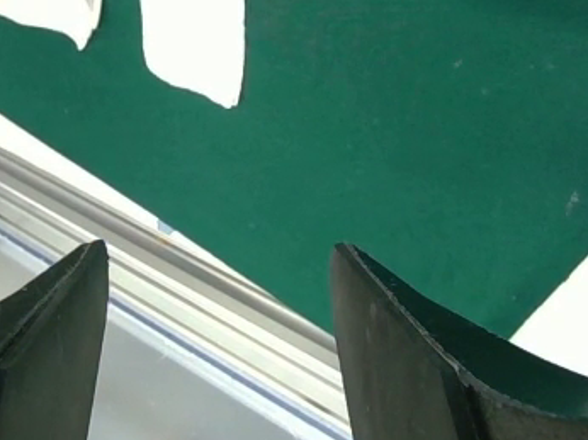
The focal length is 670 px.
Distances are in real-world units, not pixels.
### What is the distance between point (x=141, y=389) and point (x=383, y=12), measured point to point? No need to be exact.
42 cm

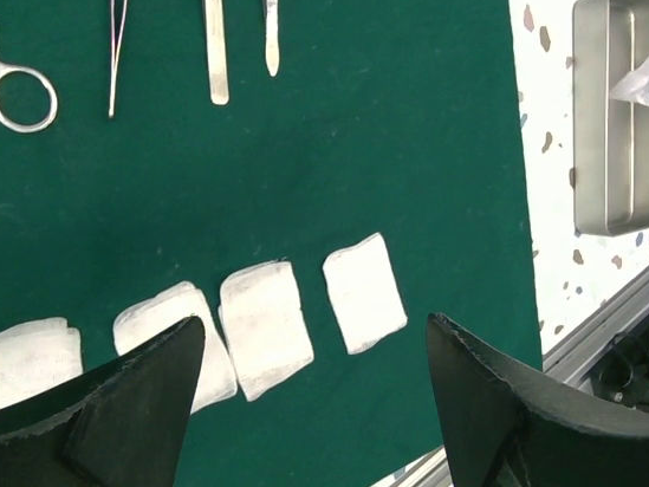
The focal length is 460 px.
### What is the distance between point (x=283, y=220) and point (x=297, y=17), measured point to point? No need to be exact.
12 cm

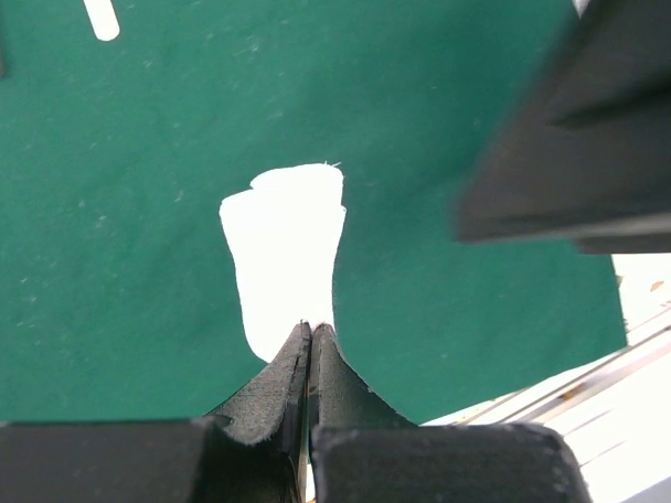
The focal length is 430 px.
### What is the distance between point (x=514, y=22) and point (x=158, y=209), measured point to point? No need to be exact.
21 cm

